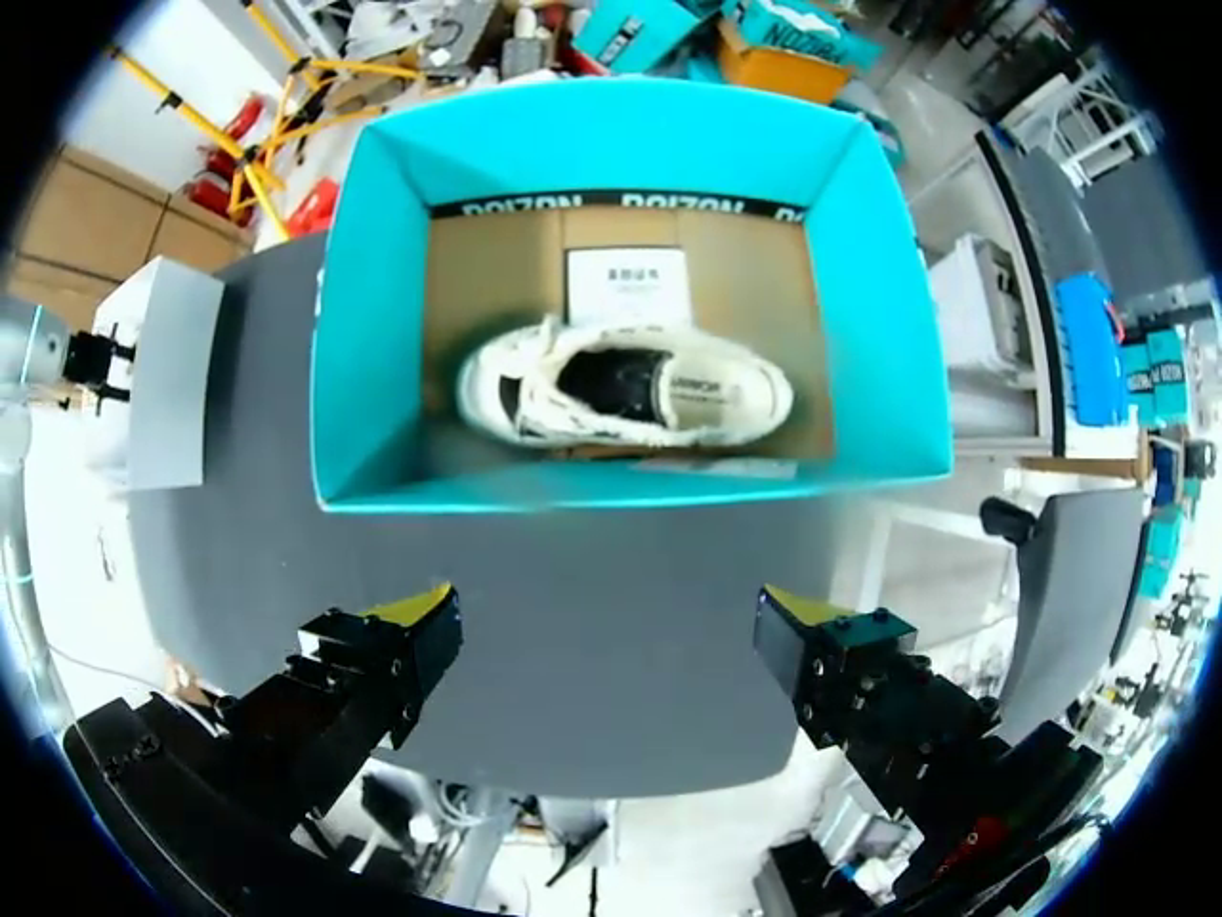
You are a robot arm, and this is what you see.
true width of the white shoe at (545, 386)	7.8 centimeters
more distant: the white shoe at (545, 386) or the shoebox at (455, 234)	the shoebox
